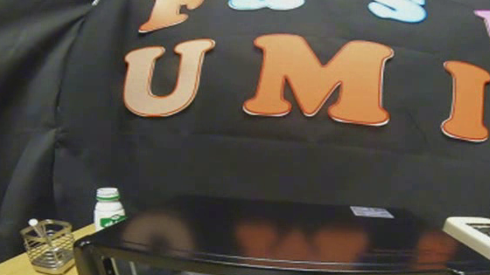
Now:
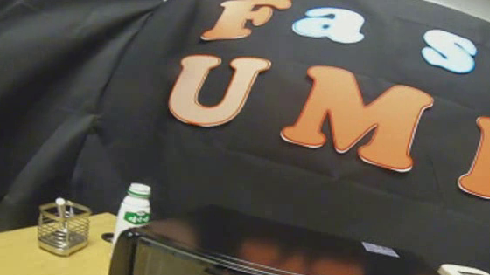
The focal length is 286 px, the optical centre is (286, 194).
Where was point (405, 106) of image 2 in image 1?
[365, 60]
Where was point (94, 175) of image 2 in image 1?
[75, 188]
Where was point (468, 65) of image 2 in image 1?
[420, 14]
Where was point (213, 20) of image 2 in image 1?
[147, 13]
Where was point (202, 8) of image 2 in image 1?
[134, 4]
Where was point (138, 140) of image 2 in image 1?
[104, 145]
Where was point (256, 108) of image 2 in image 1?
[212, 88]
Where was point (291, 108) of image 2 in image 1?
[247, 81]
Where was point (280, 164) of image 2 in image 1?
[251, 139]
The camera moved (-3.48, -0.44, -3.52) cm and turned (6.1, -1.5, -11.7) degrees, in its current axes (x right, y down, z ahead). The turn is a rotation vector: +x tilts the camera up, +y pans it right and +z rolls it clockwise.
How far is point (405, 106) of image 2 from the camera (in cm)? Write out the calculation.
In image 1: (365, 60)
Lens distortion: too large to triangulate
Depth ≈ 75.1 cm
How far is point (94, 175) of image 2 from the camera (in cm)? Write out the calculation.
In image 1: (75, 188)
Lens distortion: too large to triangulate
Depth ≈ 93.5 cm
